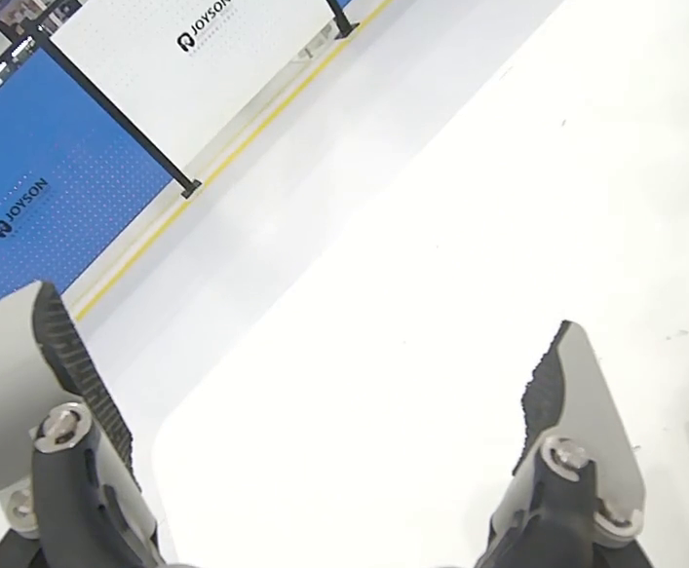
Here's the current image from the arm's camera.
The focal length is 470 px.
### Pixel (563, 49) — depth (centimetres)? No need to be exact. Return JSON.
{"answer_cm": 56}

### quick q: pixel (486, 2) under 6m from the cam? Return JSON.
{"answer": true}

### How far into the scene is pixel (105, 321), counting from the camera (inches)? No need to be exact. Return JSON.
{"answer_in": 96}

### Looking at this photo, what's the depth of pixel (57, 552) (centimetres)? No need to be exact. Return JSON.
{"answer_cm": 6}

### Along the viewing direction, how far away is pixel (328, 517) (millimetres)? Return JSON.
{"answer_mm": 353}

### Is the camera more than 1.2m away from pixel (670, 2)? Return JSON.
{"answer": false}

